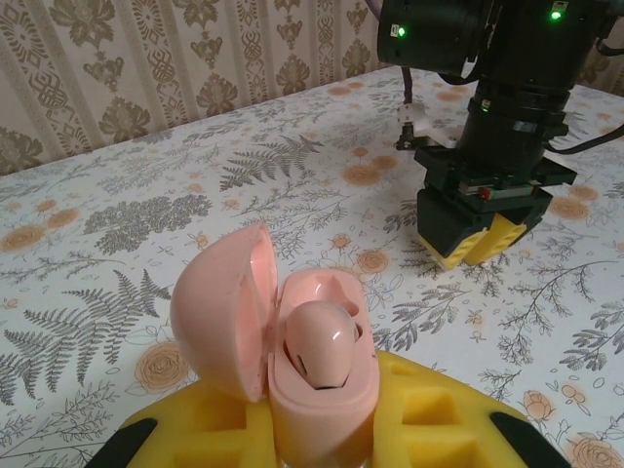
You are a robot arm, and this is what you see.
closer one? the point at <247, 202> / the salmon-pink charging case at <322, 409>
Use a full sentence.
Of the point at <247, 202> and the salmon-pink charging case at <322, 409>, the lower depth value goes to the salmon-pink charging case at <322, 409>.

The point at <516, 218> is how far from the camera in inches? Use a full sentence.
The point at <516, 218> lies at roughly 11 inches from the camera.

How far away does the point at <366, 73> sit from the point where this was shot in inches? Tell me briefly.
The point at <366, 73> is at a depth of 29 inches.

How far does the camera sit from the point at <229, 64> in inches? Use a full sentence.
The camera is separated from the point at <229, 64> by 23 inches.

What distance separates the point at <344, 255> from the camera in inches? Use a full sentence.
The distance between the lens and the point at <344, 255> is 14 inches.

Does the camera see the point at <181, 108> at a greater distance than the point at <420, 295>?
Yes

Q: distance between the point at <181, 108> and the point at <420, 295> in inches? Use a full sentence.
The point at <181, 108> and the point at <420, 295> are 18 inches apart.

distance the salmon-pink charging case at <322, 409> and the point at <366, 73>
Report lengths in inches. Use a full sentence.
A string stretched from the salmon-pink charging case at <322, 409> to the point at <366, 73> would measure 30 inches.

